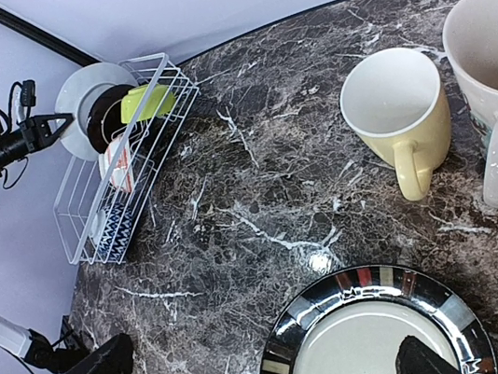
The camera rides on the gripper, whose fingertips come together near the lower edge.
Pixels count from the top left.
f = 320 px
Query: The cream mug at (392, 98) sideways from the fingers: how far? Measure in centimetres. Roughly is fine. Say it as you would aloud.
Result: eleven centimetres to the right
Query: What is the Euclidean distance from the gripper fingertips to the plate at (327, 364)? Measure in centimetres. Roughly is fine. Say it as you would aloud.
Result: twenty-one centimetres
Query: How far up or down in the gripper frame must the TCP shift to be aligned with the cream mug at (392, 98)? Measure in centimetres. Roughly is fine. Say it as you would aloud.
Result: six centimetres up
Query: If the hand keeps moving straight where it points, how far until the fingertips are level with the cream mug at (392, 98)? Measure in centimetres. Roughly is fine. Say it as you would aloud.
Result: twenty centimetres
